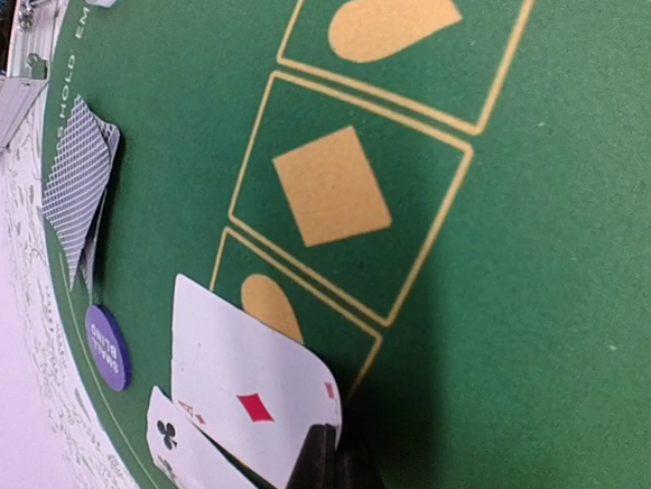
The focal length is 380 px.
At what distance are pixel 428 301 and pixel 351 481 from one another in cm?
4.0

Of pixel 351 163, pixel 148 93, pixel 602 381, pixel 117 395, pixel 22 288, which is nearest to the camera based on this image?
pixel 602 381

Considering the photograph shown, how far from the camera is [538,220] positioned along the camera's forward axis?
62 mm

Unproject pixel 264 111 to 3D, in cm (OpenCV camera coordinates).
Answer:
(-1.6, -3.4, 9.5)

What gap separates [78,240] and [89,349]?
0.260ft

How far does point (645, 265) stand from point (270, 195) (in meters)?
0.086

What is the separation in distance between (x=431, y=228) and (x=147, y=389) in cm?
15.0

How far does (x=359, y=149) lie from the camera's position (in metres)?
0.081

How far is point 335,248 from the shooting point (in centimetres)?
8.8

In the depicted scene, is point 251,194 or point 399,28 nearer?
point 399,28

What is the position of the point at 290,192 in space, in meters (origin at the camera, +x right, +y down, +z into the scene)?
(-0.009, -0.013, 0.093)

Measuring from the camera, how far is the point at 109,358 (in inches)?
6.65

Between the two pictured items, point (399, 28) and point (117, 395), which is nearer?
point (399, 28)

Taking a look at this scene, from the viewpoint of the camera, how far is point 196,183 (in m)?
0.113

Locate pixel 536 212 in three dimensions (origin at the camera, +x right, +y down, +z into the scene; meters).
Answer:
(0.038, -0.006, 0.062)

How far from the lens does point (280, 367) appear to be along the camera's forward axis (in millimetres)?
102

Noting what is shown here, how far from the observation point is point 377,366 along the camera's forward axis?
8.6cm

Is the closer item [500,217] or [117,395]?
[500,217]

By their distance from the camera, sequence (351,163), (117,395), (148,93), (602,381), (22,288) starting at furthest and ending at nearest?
(22,288) → (117,395) → (148,93) → (351,163) → (602,381)

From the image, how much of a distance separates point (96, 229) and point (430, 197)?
140mm

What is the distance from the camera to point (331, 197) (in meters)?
0.087

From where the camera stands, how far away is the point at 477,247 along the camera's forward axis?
0.229ft

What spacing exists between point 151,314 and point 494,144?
135mm
